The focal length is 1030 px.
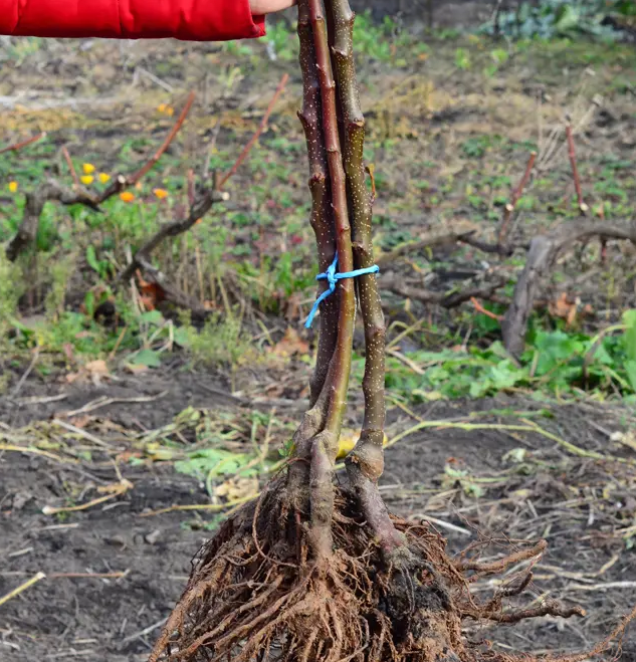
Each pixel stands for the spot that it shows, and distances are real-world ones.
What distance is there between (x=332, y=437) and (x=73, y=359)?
8.90ft

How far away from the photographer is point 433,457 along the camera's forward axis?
350 cm

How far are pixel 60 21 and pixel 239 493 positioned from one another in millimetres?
1841

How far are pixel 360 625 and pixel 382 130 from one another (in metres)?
6.18

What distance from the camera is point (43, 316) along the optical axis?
183 inches

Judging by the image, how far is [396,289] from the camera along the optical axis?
467 centimetres

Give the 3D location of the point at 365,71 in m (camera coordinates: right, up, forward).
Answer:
(0.39, 2.16, 8.50)

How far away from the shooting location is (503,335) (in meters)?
4.38

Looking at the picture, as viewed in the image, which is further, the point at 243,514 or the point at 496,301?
the point at 496,301

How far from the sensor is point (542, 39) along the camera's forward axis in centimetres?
956

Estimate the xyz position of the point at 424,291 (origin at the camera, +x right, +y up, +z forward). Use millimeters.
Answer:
(491, 180, 4718)

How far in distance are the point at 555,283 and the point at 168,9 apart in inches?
125

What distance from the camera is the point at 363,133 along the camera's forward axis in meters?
1.74

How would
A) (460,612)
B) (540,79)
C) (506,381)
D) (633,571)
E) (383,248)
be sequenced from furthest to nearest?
(540,79) > (383,248) > (506,381) > (633,571) > (460,612)

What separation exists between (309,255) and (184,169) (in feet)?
5.57

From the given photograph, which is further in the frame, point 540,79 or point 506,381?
point 540,79

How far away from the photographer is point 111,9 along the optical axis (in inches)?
69.4

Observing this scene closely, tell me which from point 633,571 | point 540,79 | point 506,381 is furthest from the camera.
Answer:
point 540,79

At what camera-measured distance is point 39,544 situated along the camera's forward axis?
9.95 ft

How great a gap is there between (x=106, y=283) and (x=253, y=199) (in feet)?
6.38

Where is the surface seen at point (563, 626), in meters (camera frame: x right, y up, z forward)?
(0.64, -0.77, 2.67)

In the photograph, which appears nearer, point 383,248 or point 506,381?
point 506,381

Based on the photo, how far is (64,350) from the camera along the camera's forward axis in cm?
428
